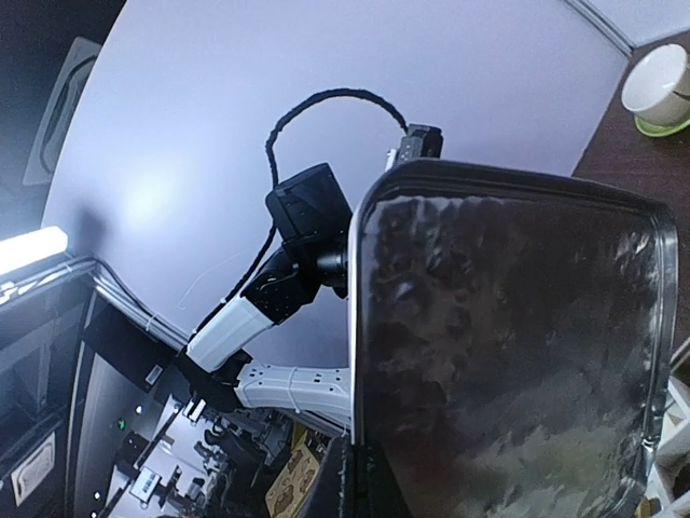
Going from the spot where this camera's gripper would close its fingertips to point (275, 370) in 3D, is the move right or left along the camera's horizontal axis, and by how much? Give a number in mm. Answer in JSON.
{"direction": "left", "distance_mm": 110}

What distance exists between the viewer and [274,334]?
2.291 feet

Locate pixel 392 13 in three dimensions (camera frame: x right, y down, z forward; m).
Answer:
(0.076, -0.430, 0.547)

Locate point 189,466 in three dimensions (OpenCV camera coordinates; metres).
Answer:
(-1.605, 2.091, 2.991)

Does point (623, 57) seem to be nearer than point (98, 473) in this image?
Yes

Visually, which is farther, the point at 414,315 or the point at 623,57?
the point at 623,57

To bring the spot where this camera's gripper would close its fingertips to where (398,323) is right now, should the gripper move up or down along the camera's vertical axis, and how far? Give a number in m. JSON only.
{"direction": "up", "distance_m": 0.030}

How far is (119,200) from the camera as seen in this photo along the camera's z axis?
2.122 ft

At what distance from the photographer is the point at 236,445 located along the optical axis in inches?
110.38

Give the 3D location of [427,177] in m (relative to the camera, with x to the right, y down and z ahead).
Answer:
(0.030, -0.030, 0.137)

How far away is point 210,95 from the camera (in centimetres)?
59.4

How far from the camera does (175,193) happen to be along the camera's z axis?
0.64 metres

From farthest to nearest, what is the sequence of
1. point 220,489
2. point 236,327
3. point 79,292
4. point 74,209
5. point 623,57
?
point 79,292, point 220,489, point 74,209, point 623,57, point 236,327

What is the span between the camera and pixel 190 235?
0.66m

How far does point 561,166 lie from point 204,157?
661mm

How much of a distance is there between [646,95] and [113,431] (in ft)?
17.29

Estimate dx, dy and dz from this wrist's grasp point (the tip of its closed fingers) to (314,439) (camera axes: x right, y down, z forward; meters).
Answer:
(-0.090, 0.393, 0.725)

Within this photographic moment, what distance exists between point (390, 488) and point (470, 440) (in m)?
0.09

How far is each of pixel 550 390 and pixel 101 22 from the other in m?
2.20

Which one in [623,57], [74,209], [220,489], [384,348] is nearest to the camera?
[384,348]

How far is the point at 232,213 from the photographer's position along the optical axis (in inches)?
25.20

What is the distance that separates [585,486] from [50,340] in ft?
14.95

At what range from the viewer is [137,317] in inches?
27.63

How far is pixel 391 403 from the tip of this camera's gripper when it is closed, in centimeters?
3.9

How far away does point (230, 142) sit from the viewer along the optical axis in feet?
2.01

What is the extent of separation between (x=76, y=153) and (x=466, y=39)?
32.73 inches

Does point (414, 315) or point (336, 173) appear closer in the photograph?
point (414, 315)
